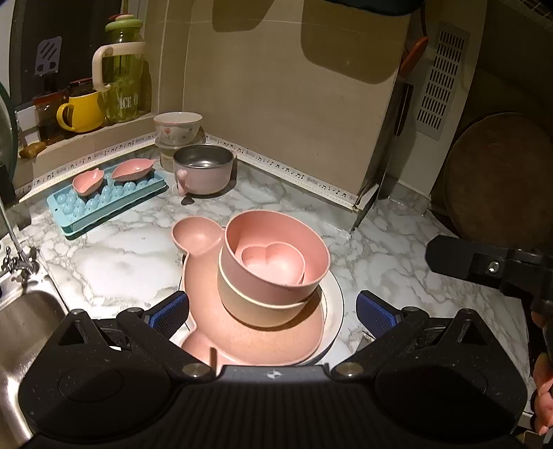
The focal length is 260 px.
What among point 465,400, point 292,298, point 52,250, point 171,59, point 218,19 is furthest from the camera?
point 171,59

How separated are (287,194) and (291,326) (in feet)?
0.966

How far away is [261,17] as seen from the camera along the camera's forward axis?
38.0 cm

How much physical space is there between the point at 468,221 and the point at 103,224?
0.796m

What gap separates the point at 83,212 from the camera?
366mm

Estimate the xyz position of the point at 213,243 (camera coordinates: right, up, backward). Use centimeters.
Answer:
(-8.3, -2.5, -33.8)

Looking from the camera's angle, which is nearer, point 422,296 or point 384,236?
point 422,296

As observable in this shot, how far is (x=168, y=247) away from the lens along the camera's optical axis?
377mm

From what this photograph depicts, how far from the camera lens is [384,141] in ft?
1.459

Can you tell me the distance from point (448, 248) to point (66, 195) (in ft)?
1.902

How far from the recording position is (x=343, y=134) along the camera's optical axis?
1.374 feet

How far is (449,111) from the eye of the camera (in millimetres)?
469

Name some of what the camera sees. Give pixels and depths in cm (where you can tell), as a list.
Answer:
- beige bowl [248,302]: 23.5 cm
- steel-lined pink pot [203,169]: 44.8 cm
- sink [18,322]
- round board [499,180]
- pink eared divided plate [198,235]: 33.7 cm
- pink bowl [311,253]: 29.0 cm

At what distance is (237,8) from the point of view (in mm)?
389

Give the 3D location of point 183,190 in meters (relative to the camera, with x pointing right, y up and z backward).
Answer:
(-0.165, 0.062, -0.441)

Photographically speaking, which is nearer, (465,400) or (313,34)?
(465,400)

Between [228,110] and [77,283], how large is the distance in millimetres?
445

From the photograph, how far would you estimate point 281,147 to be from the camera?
1.634ft
